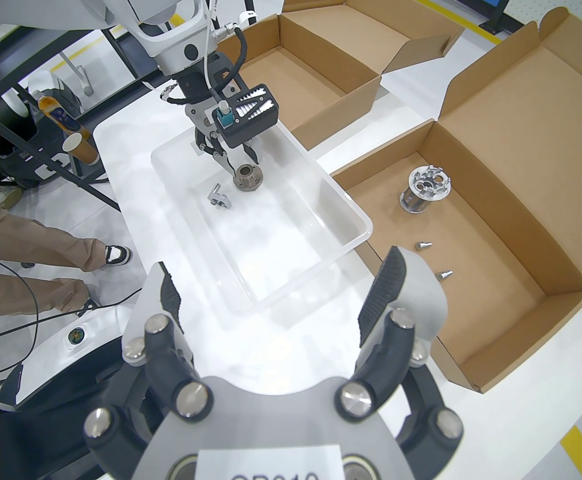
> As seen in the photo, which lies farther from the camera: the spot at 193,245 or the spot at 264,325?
the spot at 193,245
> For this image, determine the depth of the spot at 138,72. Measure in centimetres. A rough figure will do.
146 cm
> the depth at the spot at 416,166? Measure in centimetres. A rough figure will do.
38 cm
